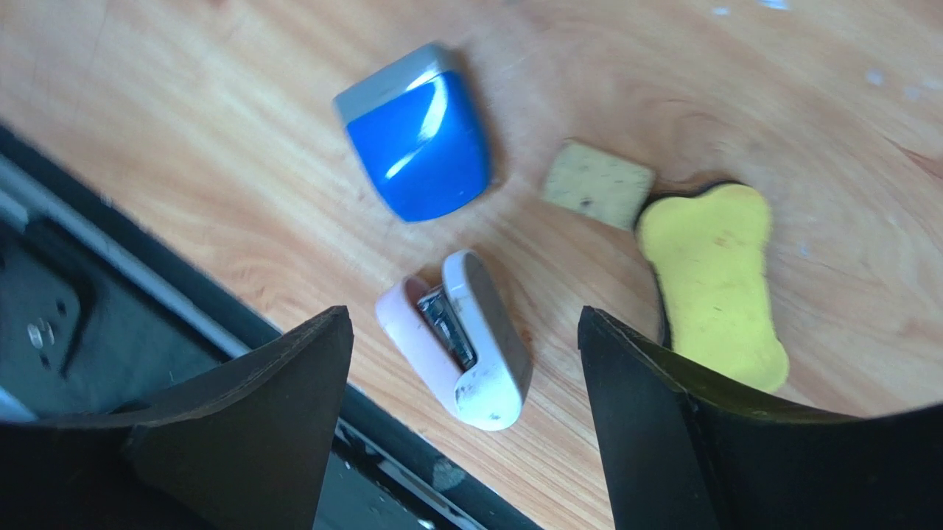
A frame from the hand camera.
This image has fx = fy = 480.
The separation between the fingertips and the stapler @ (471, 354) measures 1 in.
